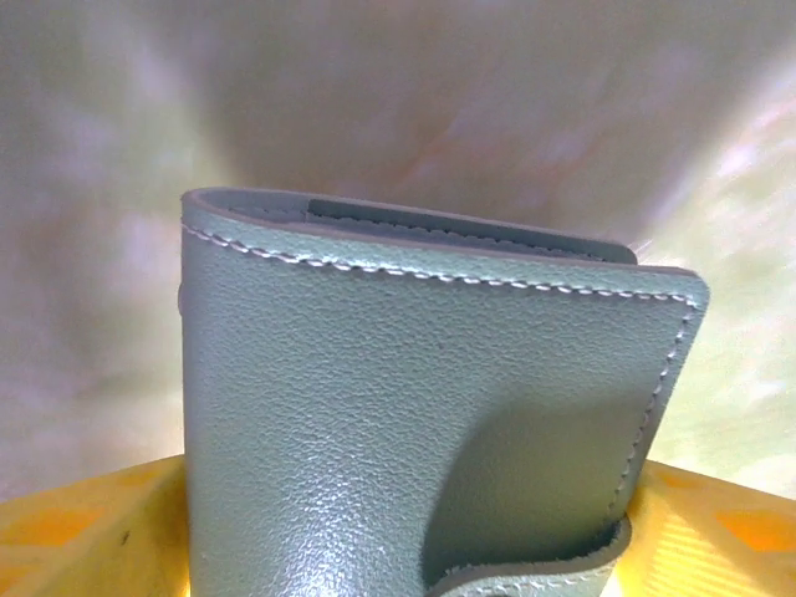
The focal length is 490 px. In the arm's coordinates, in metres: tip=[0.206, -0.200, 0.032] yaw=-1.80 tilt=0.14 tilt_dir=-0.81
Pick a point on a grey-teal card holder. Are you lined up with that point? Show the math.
Grey-teal card holder: at (422, 411)
Going straight down, the gripper lands at: (403, 450)
Gap right in the picture ~ 0.001 m
Gap up in the picture ~ 0.028 m
Picture right, in the arm's axes = (cos(yaw), sin(yaw)) = (cos(-1.80), sin(-1.80)) = (-0.227, -0.974)
Picture up, in the arm's axes = (-sin(yaw), cos(yaw)) = (0.974, -0.227)
Move = gap right * picture right + gap up * picture up = 0.001 * (-0.227, -0.974) + 0.028 * (0.974, -0.227) = (0.027, -0.007) m
Target = tip + move = (0.206, -0.200) + (0.027, -0.007) = (0.233, -0.207) m
Length of the move = sqrt(0.027**2 + (-0.007)**2) = 0.028 m
Lined up (within 0.02 m)? 0.028 >= 0.02, so no
